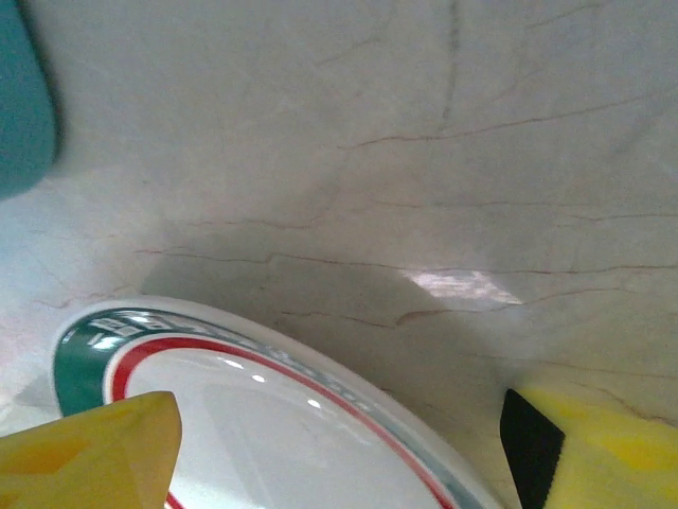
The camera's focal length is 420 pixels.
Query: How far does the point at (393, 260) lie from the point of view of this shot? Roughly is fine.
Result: about 9 cm
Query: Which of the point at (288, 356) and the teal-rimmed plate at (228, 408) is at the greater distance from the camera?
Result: the teal-rimmed plate at (228, 408)
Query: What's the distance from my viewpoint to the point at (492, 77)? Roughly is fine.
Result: about 6 cm
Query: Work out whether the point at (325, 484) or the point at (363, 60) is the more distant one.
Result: the point at (325, 484)
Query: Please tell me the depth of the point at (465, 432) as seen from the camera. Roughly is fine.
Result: about 10 cm
